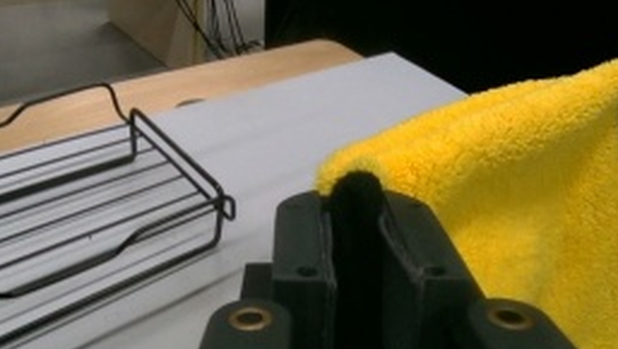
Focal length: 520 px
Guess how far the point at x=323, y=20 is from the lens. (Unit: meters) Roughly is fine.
1.53 m
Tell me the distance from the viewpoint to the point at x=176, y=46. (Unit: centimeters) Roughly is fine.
174 cm
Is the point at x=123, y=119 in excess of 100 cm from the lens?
no
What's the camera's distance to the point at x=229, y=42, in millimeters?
1885 mm
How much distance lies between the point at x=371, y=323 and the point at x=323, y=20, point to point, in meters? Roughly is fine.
1.52 m
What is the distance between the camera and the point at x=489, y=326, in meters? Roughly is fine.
0.07 m
